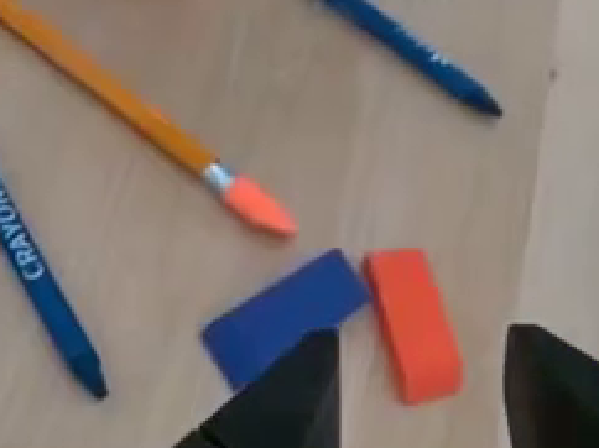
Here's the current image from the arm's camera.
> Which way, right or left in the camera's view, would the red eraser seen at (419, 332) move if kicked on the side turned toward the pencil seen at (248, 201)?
right
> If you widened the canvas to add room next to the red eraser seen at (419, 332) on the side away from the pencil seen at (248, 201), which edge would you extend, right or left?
right
